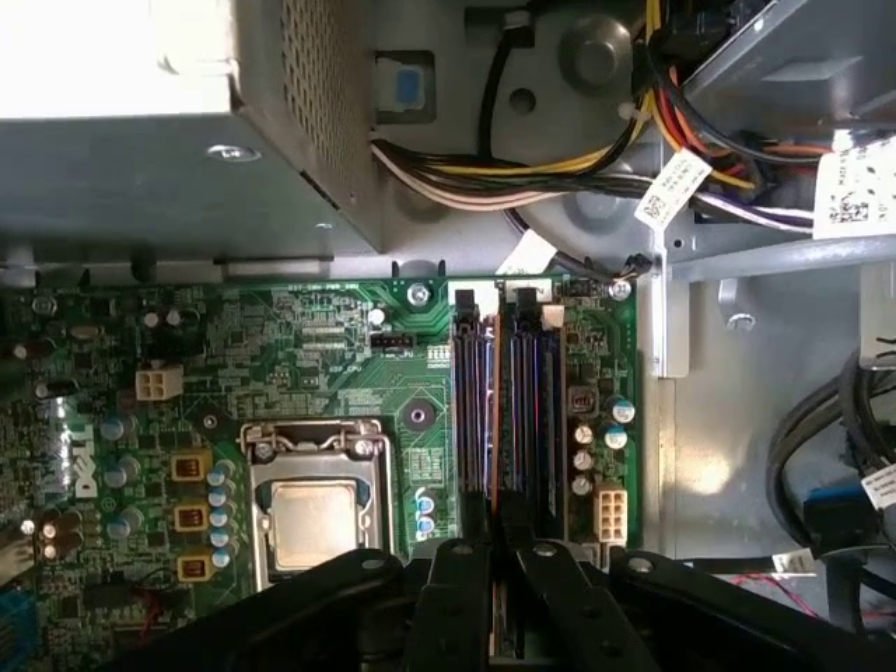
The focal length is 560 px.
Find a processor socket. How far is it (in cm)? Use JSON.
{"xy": [318, 472], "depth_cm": 19.6}
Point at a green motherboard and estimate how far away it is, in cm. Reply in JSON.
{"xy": [144, 395], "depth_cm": 18.7}
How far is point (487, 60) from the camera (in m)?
0.20
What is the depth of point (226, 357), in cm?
19.7
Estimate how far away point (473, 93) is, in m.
0.20
